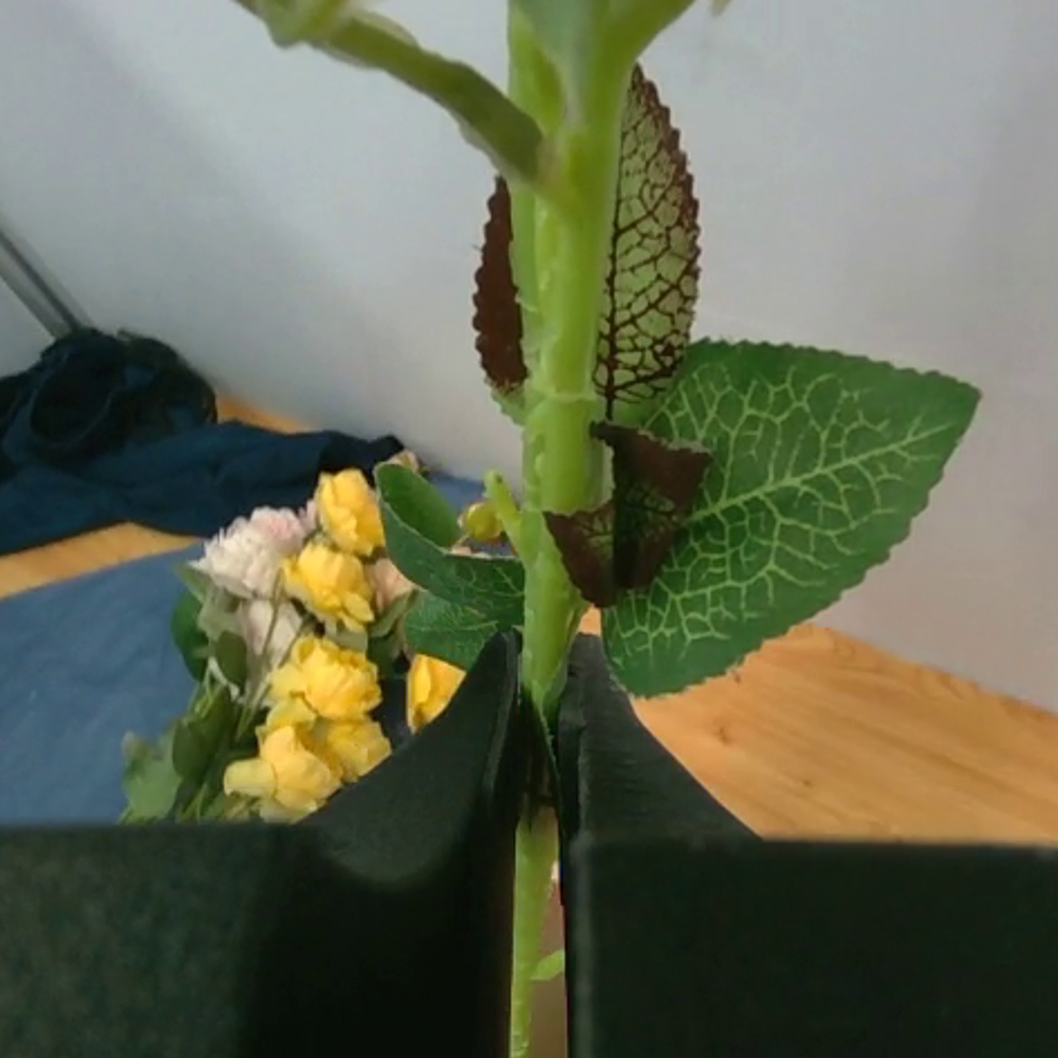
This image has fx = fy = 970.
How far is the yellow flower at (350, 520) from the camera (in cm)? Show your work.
Real size ≈ 5.4 cm
Endpoints: (341, 471), (357, 555)
Size in the image = √((357 − 341)² + (555 − 471)²) = 86 px
Depth = focal length × real size ÷ size in the image = 970 × 5.4 ÷ 86 = 60.9 cm
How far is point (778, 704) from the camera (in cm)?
56.3
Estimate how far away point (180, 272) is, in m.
0.701
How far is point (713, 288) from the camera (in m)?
0.414
